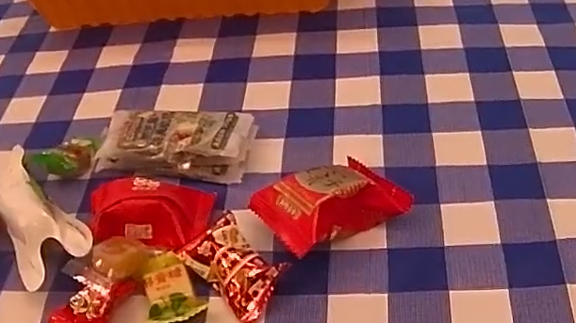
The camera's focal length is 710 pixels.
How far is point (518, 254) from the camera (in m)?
0.33
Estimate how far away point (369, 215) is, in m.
0.34
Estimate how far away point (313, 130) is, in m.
0.41
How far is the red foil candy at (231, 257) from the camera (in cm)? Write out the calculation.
Physical size ≈ 4.5 cm
Opposite edges: (206, 231), (270, 298)
Size in the image = √((270 - 206)² + (298 - 231)²) = 93 px
Distance from the camera = focal length · physical size / size in the image = 710 · 4.5 / 93 = 34.4 cm
